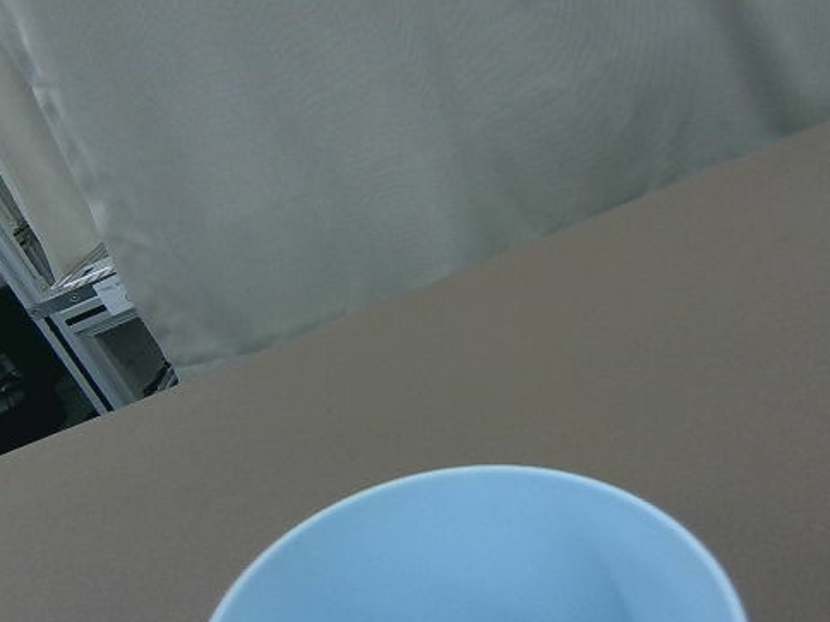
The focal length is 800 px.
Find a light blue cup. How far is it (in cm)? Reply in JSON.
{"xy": [470, 605], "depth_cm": 16.9}
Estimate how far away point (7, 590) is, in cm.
35.9
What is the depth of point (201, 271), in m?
1.074
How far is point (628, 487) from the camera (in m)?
0.254
